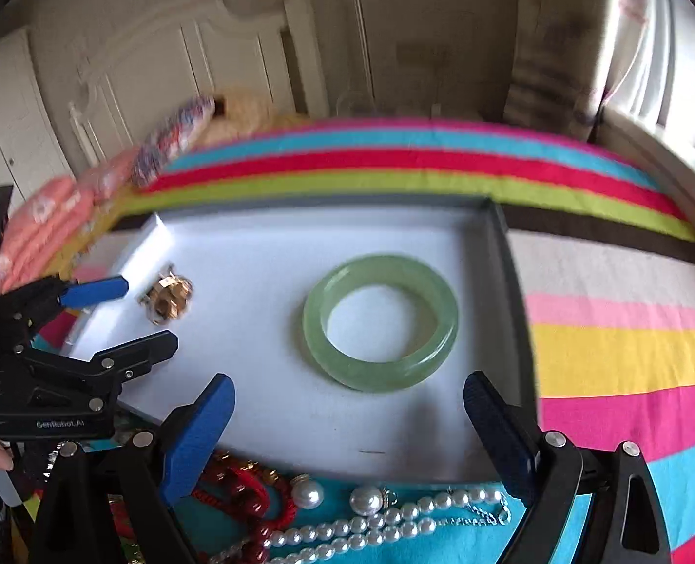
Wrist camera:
i need the depth for the shallow grey tray @ (506, 267)
I need it in cm. Round it. It may not be in the frame, in which case answer "missing".
That's 15 centimetres.
Depth estimate for point (344, 389), please. I need it in cm. Round it.
It's about 14 centimetres away.
